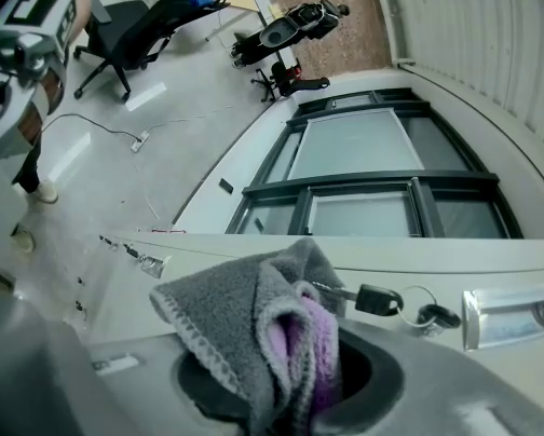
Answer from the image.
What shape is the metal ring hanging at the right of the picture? Round, like a circle
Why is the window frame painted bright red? The window frame is actually dark, close to black, not bright red.
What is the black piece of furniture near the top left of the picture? An office chair
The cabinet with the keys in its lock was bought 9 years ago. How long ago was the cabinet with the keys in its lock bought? 9 years ago
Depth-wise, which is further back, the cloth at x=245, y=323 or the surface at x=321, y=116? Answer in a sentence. Out of the cloth at x=245, y=323 and the surface at x=321, y=116, the one further from the camera is the surface at x=321, y=116.
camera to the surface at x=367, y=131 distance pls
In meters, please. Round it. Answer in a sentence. The surface at x=367, y=131 lies at roughly 1.6 m from the camera.
